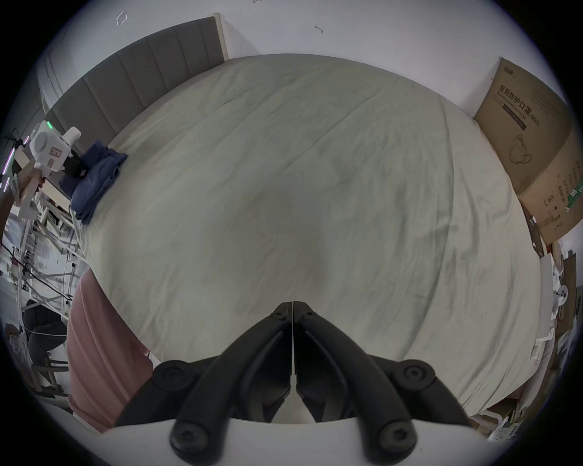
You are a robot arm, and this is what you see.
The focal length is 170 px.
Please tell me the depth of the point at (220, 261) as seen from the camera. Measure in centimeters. 16.7
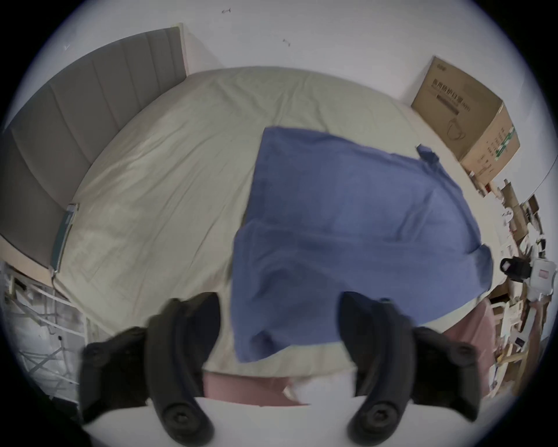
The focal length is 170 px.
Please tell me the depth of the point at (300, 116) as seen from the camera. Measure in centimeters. 34.4
